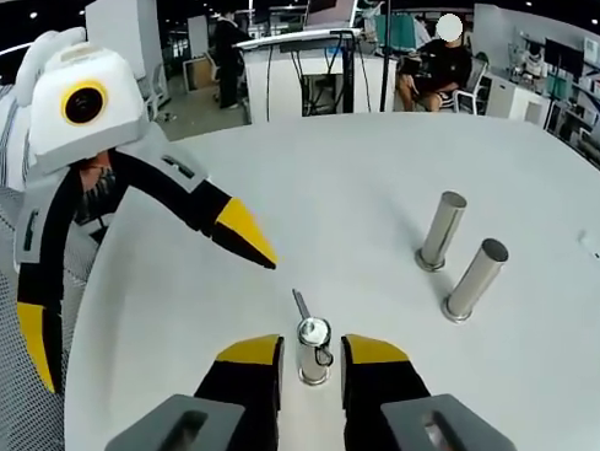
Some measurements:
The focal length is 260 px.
Which one is less deep in the scene, the upright pin near x=315, y=368 or the spot at pixel x=492, y=178?
Answer:
the upright pin near x=315, y=368
Depth reading at the spot at pixel x=382, y=145?
Answer:
37.0 cm
I need the actual distance from the spot at pixel x=297, y=89 to the upright pin near x=315, y=368, not the on-screen one.
Answer:
192.9 cm
Please tell me the depth of the spot at pixel x=392, y=240 as seen from the camera.
Answer:
22.0 cm
Check which of the spot at pixel x=513, y=267 and the spot at pixel x=266, y=12 is farther from the camera.
Answer:
the spot at pixel x=266, y=12
